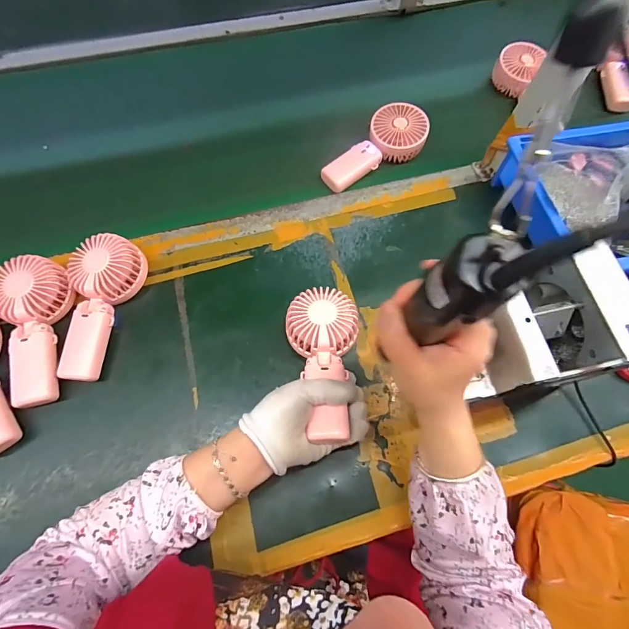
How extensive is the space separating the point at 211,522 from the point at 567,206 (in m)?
0.527

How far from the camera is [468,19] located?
68.0cm

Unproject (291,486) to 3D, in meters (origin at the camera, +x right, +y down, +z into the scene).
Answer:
(-0.025, 0.191, 0.398)

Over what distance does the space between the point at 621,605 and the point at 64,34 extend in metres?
1.268

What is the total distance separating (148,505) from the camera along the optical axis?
31.8cm

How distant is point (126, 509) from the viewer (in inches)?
12.68

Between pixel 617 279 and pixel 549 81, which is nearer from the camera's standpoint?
pixel 617 279

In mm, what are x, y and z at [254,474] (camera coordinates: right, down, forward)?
(-57, 152, 341)

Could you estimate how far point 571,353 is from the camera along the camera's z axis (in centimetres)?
36.6

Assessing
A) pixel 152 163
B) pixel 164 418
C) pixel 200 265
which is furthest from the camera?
pixel 152 163

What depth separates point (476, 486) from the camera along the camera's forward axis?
307 millimetres

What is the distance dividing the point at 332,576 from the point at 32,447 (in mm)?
371

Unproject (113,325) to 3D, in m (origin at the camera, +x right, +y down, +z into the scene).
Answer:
(-0.251, 0.014, 0.447)

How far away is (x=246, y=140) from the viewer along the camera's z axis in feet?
1.944

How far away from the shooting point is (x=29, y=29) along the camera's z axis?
62.0 centimetres

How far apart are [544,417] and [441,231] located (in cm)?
27.1

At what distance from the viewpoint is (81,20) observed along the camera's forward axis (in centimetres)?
65.0

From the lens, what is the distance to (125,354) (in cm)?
45.0

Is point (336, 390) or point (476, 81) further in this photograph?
point (476, 81)

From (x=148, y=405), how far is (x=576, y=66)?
0.625 metres

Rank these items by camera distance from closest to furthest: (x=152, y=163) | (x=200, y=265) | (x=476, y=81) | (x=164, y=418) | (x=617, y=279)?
(x=617, y=279), (x=164, y=418), (x=200, y=265), (x=152, y=163), (x=476, y=81)

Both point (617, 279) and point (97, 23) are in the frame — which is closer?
point (617, 279)

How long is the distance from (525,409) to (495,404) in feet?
0.129
